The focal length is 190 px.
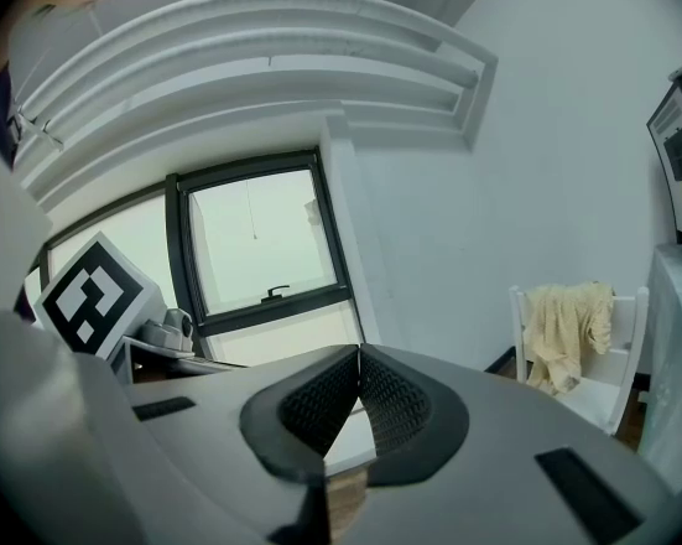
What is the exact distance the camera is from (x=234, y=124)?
2.209 ft

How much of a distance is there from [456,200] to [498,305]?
0.763 meters

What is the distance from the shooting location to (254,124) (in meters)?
0.702

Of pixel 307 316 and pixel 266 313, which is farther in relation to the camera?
pixel 307 316

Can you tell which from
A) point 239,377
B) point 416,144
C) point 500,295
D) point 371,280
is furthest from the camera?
point 500,295

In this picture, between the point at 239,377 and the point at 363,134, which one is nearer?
the point at 239,377

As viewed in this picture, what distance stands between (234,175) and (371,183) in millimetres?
785

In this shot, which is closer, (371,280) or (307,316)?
(371,280)

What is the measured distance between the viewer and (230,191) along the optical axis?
955mm

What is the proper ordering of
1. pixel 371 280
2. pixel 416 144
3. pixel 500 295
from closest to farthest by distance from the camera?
pixel 371 280
pixel 416 144
pixel 500 295

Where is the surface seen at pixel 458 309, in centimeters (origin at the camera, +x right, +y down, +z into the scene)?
(65.8, 21.9, 93.7)

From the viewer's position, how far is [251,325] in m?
0.961

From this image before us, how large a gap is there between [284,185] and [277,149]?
22.2 centimetres

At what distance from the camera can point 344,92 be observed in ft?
2.648

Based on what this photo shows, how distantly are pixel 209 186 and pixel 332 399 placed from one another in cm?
125.5

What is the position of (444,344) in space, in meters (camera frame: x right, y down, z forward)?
(0.565, 0.413, 0.920)

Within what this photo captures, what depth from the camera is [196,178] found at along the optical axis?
879mm

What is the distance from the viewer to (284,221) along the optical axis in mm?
1034

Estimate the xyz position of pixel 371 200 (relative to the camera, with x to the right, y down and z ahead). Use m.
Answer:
(0.144, -0.344, 0.837)

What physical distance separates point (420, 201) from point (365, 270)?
49.6cm

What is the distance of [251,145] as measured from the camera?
849 millimetres

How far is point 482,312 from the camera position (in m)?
0.977

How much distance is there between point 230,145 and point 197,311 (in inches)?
35.45
